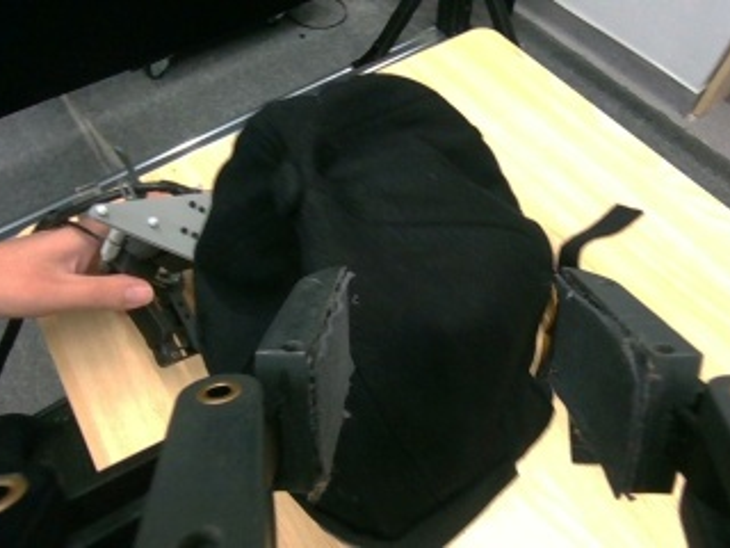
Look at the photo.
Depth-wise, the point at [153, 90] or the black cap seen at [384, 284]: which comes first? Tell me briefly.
the black cap seen at [384, 284]
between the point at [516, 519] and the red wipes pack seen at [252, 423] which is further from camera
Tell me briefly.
There isn't a red wipes pack in this view.
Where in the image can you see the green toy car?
I can't find the green toy car in this picture.
